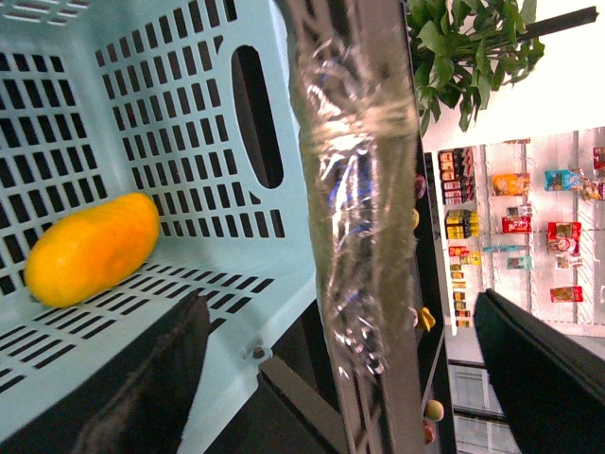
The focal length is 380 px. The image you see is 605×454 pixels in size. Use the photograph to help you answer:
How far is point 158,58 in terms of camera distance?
310 millimetres

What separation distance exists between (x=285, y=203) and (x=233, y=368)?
144mm

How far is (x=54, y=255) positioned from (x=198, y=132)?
145 millimetres

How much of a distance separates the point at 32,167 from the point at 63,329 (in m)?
0.132

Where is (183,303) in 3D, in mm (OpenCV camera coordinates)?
(-30, 18, 95)

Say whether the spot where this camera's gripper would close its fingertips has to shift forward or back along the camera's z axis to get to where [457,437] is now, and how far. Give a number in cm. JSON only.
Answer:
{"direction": "back", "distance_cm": 4.4}

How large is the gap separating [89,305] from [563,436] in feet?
1.032

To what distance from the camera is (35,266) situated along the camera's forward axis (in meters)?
0.265

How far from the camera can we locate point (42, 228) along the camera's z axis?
30.4 cm

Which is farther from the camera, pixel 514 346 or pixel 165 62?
pixel 165 62

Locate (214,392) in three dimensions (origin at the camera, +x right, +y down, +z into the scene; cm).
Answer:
(-4.6, 8.3, 19.5)

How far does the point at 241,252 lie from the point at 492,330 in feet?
0.884

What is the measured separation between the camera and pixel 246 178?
32.0cm

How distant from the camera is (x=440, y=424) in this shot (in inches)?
2.36

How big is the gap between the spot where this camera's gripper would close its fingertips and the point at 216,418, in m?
0.126

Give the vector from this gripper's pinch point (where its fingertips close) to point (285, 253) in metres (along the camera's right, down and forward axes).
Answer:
(-0.024, 0.000, 0.227)

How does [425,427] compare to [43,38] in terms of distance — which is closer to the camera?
[425,427]

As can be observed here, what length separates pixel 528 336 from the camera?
81 mm

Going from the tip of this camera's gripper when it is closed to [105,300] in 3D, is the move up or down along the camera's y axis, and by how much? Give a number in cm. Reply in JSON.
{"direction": "down", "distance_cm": 3.6}

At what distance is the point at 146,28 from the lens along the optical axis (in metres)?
0.303

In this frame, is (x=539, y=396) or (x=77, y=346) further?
(x=77, y=346)

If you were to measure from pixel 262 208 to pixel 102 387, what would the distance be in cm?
26.2

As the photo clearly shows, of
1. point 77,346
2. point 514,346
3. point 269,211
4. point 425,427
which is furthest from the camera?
point 269,211

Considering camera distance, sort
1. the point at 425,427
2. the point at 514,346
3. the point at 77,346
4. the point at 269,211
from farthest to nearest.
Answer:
the point at 269,211, the point at 77,346, the point at 514,346, the point at 425,427

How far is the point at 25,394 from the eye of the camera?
214mm

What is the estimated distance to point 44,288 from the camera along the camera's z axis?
0.268m

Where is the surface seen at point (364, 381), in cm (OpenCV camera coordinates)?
(1.5, 3.5, 8.9)
